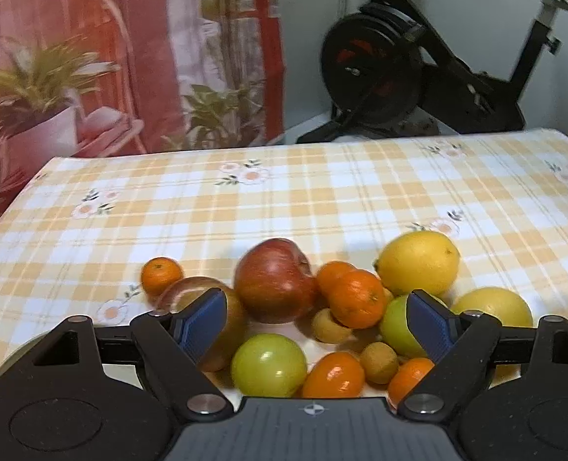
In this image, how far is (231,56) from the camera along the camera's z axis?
0.835m

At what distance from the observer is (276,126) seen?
1107 mm

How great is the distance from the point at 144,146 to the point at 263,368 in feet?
2.138

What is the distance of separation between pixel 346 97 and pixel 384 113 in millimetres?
180

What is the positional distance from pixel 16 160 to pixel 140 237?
348 millimetres

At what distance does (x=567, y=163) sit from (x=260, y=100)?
78.4cm

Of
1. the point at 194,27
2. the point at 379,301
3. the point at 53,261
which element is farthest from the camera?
the point at 194,27

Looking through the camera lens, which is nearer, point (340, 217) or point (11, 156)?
point (340, 217)

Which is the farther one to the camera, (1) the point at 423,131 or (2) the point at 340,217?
(1) the point at 423,131

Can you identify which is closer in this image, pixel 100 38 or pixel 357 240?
pixel 357 240

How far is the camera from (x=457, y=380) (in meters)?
0.065

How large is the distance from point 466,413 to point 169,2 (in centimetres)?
80.2

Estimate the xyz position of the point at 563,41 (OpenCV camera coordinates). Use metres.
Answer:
(0.981, -0.663, 0.899)

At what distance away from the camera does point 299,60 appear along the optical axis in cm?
143.9

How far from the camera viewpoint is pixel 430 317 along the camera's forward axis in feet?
0.369

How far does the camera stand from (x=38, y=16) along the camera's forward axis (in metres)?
0.417

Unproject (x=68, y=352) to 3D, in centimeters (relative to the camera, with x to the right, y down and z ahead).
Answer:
(-5.8, 3.3, 8.3)

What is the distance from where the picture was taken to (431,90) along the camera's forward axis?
3.868ft

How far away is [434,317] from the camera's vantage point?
0.110 meters

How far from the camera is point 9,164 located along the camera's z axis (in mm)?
483

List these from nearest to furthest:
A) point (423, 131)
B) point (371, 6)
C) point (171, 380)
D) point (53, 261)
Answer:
point (171, 380) → point (53, 261) → point (371, 6) → point (423, 131)

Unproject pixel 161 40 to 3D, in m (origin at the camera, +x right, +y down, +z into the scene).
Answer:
(-0.259, -0.380, 0.654)

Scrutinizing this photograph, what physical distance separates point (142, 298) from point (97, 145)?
0.453m
